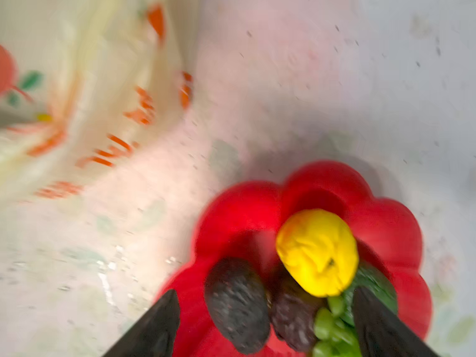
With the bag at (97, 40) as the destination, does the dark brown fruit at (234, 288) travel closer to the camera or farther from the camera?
Closer
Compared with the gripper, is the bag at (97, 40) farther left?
Yes
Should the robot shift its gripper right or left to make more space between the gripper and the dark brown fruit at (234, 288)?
Right
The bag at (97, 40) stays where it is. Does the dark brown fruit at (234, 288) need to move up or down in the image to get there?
Up
